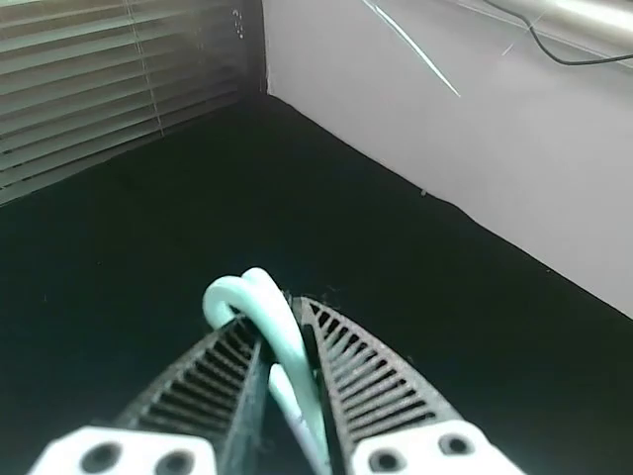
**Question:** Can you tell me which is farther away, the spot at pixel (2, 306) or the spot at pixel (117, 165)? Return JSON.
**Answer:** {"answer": "spot at pixel (117, 165)"}

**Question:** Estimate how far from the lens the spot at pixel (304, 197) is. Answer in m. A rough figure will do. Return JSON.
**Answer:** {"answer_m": 0.60}

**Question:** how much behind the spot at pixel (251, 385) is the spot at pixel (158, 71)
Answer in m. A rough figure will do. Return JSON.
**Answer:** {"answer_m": 0.61}

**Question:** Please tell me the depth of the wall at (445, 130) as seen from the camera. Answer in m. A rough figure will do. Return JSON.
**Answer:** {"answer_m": 0.53}

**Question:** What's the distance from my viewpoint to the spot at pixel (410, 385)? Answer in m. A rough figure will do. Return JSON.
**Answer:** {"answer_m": 0.09}

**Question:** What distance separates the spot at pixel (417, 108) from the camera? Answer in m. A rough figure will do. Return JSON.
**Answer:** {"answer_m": 0.55}

